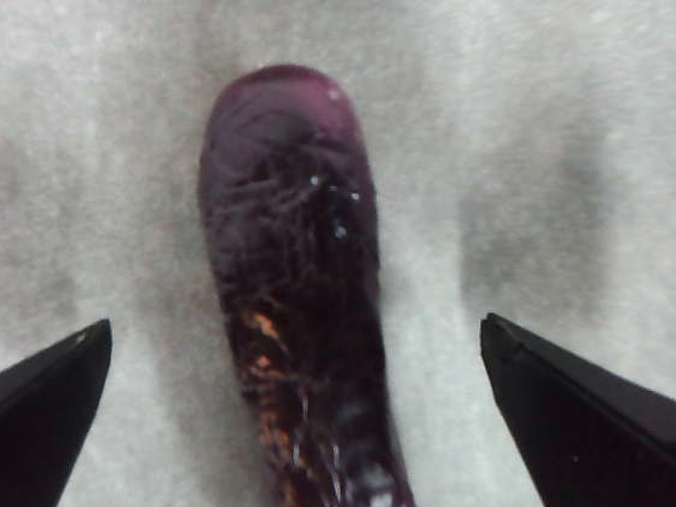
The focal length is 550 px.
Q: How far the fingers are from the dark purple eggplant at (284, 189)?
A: roughly 39 millimetres
